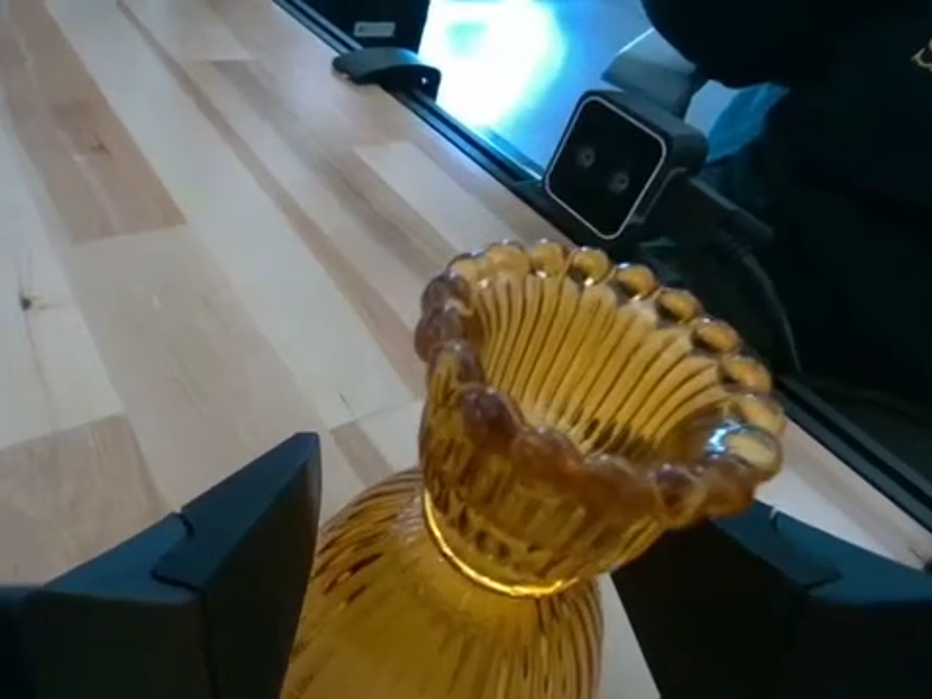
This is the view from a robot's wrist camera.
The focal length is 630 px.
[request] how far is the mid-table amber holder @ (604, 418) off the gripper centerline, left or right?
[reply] right 2.1 centimeters
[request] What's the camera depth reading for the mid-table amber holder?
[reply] 9.4 centimeters
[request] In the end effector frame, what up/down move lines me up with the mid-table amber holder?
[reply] up 1.4 centimeters
